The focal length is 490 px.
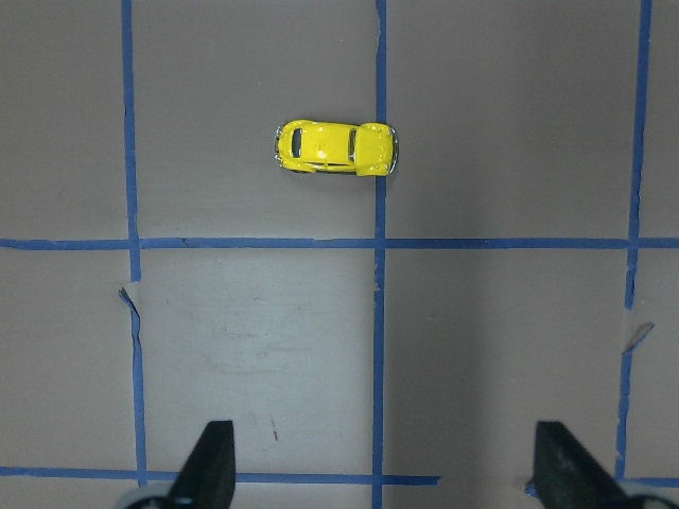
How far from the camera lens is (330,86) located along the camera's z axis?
0.464 m

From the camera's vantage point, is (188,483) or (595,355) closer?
(188,483)

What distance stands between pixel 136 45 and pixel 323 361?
0.351m

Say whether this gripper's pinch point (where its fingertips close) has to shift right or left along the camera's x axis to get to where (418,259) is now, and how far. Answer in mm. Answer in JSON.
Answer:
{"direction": "right", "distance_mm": 61}

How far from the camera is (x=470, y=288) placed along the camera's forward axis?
477 millimetres

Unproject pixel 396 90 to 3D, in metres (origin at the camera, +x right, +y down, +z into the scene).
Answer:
(0.051, -0.156, 0.462)

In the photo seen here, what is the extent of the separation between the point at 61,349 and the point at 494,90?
1.617 ft

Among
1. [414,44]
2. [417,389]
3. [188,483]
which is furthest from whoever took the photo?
[417,389]

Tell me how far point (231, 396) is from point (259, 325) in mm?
78

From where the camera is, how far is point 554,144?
0.462 metres

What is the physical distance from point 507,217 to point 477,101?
0.372ft

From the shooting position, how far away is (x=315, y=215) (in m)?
0.475

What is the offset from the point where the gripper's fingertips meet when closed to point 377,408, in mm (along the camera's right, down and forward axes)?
(22, 94, 330)

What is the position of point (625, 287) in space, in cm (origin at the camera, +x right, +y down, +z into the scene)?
(27.3, 3.0, 47.3)

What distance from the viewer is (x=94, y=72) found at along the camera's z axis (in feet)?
1.530

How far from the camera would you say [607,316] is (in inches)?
18.75

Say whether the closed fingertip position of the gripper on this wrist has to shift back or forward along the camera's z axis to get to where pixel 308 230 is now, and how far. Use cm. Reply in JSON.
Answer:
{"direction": "forward", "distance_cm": 31.6}

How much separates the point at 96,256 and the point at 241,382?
0.189 m

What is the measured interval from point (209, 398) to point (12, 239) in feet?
0.819

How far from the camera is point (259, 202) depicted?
0.475 meters

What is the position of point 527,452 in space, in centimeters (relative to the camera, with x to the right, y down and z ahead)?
(18.5, 19.6, 49.1)

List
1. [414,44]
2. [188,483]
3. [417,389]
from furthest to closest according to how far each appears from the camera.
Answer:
1. [417,389]
2. [414,44]
3. [188,483]

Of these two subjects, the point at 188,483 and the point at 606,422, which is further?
the point at 606,422

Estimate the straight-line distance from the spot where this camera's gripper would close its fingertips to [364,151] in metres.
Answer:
0.315

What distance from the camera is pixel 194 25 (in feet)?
1.511

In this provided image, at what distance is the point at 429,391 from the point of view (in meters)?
0.487

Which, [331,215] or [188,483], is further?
[331,215]
